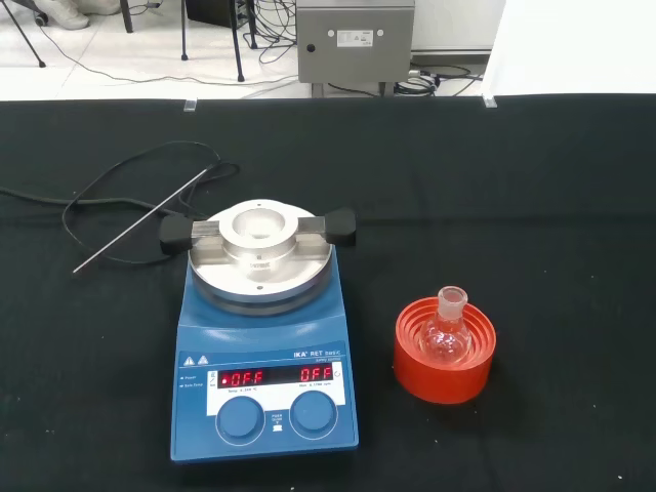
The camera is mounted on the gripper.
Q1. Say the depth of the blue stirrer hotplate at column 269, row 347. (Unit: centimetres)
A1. 57.3 centimetres.

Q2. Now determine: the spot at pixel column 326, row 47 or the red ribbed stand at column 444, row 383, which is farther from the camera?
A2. The spot at pixel column 326, row 47.

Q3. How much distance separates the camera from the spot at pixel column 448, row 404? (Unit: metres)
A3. 0.593 metres.

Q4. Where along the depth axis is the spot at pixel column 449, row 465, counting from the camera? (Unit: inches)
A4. 21.5 inches.

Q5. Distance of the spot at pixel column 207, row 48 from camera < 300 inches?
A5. Yes.

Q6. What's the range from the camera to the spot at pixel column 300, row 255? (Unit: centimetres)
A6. 61.2 centimetres.

